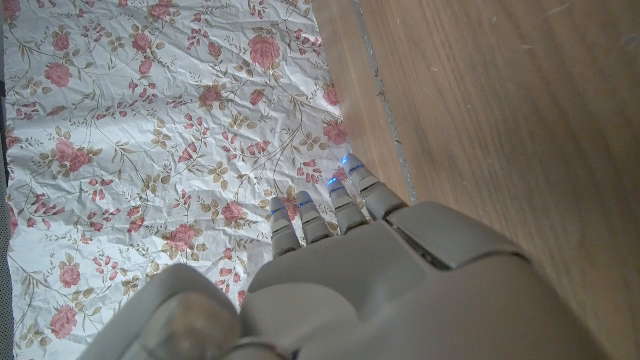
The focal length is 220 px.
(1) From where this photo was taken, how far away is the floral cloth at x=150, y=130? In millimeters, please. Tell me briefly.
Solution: The depth is 540 mm.
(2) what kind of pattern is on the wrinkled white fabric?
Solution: pink and red flowers with leaves
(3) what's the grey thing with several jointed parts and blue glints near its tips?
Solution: a robot hand
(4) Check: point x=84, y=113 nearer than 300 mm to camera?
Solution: No
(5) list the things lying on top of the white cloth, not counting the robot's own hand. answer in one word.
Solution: nothing
